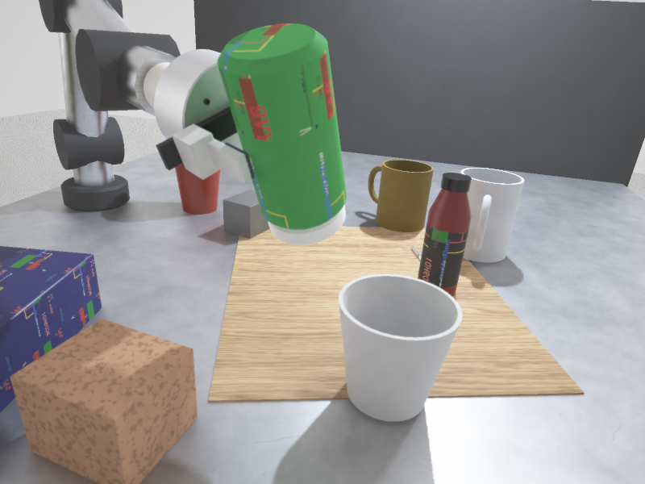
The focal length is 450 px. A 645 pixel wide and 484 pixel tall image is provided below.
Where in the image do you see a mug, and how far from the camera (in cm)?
(498, 214), 57.6 cm

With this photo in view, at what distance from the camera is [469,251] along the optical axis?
0.603m

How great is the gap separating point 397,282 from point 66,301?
28.6 centimetres

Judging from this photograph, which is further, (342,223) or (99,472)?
(342,223)

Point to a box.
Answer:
(108, 402)

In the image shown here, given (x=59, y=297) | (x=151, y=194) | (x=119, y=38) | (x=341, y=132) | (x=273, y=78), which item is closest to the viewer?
(x=273, y=78)

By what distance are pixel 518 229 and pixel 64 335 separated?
64.8 cm

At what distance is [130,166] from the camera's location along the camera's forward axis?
925mm

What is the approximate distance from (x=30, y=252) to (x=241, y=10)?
35.51 inches

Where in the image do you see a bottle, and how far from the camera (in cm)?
(447, 233), 47.6 cm

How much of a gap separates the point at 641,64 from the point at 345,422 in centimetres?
103.8

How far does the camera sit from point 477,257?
602mm

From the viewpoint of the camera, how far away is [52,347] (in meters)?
0.377

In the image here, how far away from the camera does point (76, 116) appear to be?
63.3 centimetres

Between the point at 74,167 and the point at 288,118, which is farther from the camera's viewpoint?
the point at 74,167

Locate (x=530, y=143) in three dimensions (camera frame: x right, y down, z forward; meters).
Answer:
(0.492, -0.232, 1.065)

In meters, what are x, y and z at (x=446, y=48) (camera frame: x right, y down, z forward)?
(0.284, -0.443, 1.031)

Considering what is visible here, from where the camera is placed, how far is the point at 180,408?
305 millimetres

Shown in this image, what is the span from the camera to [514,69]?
101.4cm

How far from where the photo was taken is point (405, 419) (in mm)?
338
